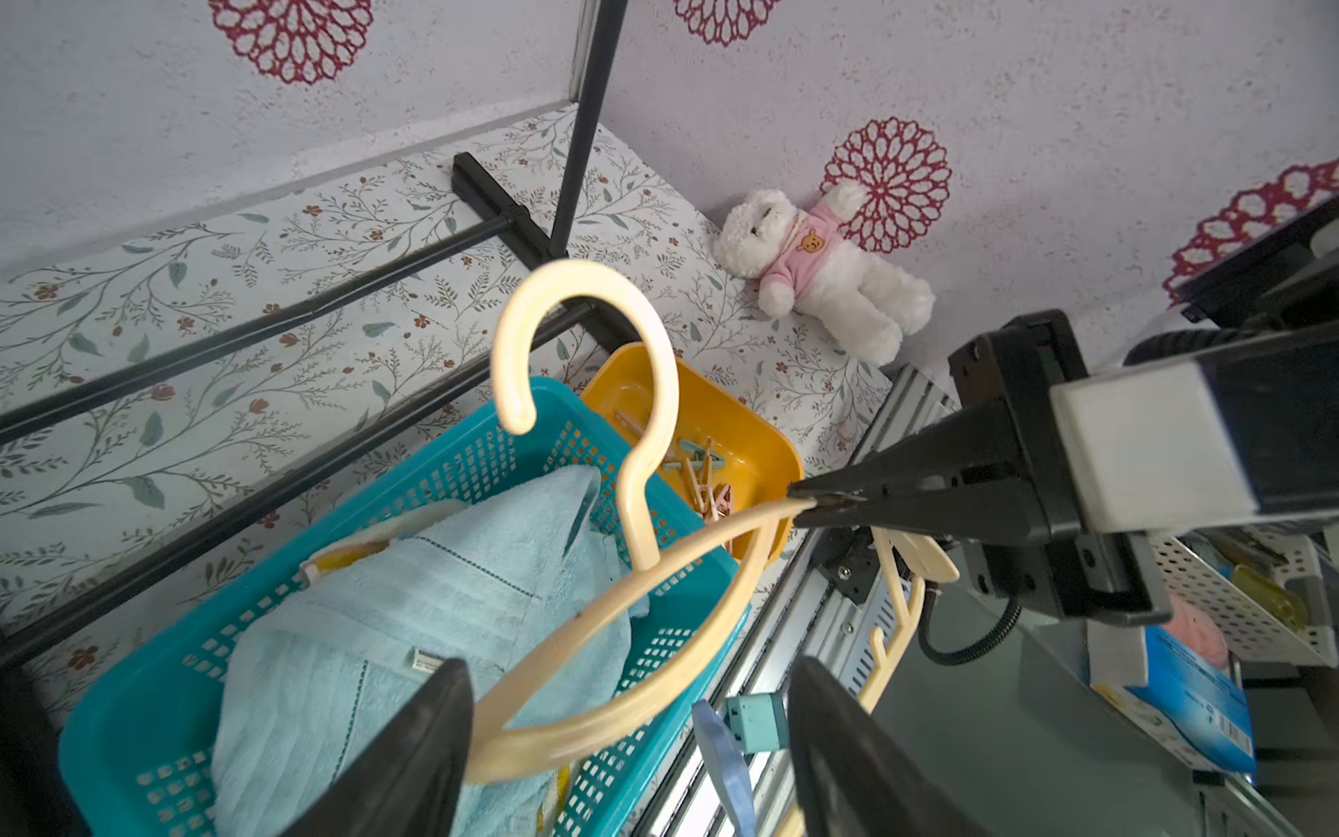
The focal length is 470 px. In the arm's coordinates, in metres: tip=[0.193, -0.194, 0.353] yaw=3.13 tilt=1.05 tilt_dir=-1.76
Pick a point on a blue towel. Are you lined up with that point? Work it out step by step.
Blue towel: pixel (467, 591)
Going straight down, the gripper lands at: (512, 712)
Gap right in the image ≈ -0.046 m
Gap up in the image ≈ 0.062 m
Image right, in the arm's axes = (cos(yaw), sin(yaw)) = (cos(3.13), sin(3.13)) = (-1.000, 0.012)
Image up, in the arm's axes = (-sin(yaw), cos(yaw)) = (-0.012, -1.000)
Move = gap right * image right + gap up * image up = -0.046 * (-1.000, 0.012) + 0.062 * (-0.012, -1.000) = (0.045, -0.063) m
New position = tip + move = (0.193, -0.194) + (0.045, -0.063) = (0.238, -0.257) m
Distance to move = sqrt(0.045^2 + (-0.063)^2) = 0.077 m
Lined up (within 0.02 m)? 0.077 >= 0.02, so no
